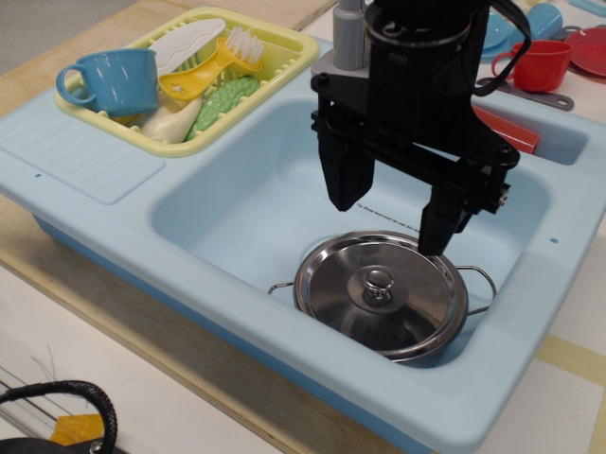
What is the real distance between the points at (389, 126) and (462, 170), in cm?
3.6
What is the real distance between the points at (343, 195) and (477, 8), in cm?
12.0
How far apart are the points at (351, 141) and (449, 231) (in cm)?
6.3
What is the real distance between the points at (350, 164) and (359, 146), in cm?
1.3
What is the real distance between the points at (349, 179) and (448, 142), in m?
0.068
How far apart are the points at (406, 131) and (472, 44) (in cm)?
4.4
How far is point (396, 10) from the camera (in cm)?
21.0
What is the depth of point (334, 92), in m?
0.265
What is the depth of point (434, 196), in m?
0.250
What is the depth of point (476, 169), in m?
0.241
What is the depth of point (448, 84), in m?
0.235
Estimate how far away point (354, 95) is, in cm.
26.3
